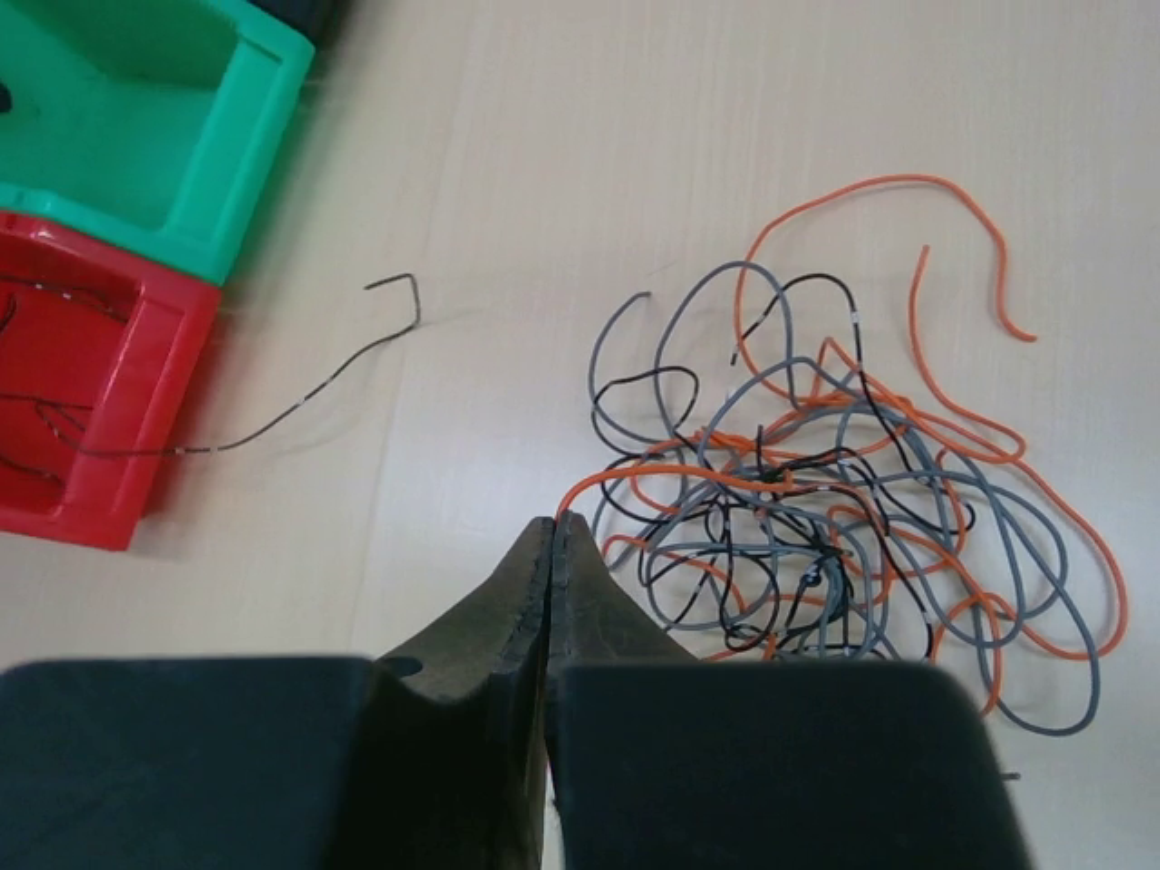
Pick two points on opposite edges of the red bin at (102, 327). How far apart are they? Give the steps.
Physical span ~ 12.2 cm
Edges: (59, 538), (111, 247)
Apparent span = sqrt((111 - 59)**2 + (538 - 247)**2) = 296 px
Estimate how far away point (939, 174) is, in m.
0.248
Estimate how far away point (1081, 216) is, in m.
0.231
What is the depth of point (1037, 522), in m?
0.217
